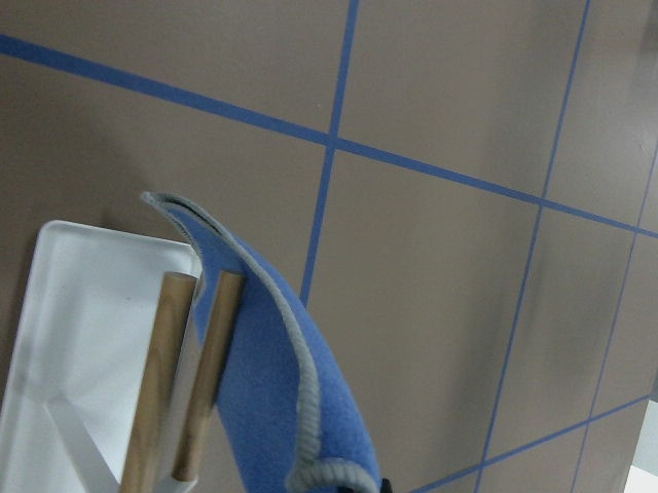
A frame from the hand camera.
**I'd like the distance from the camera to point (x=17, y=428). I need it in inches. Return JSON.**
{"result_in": 11.9}

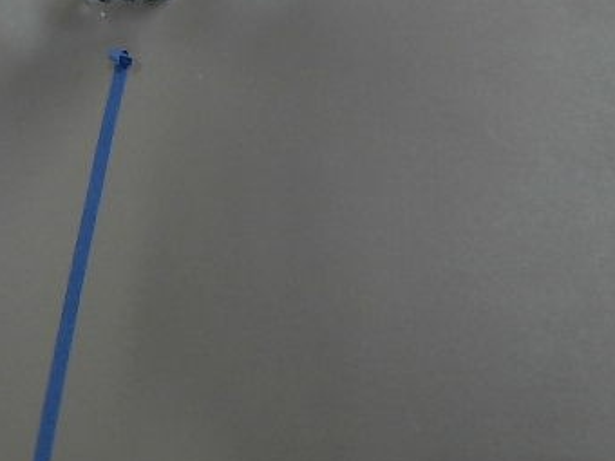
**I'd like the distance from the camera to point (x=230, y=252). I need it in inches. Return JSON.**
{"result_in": 19.2}

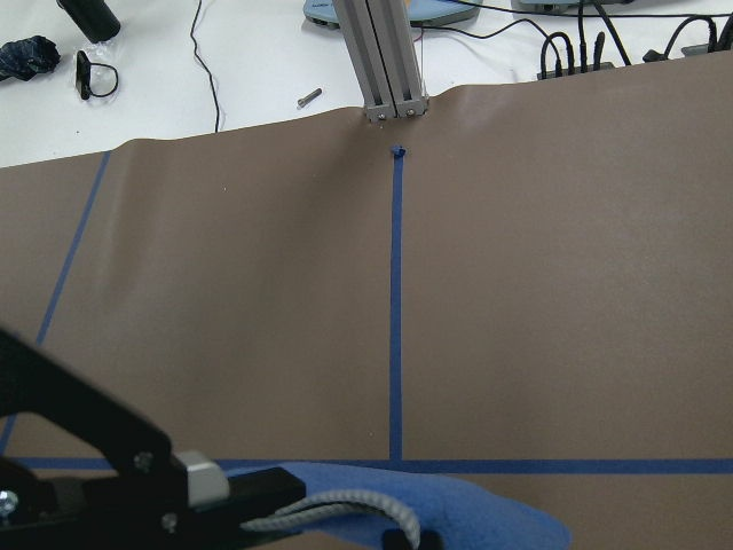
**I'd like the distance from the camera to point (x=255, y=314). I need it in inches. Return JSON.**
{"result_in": 20.7}

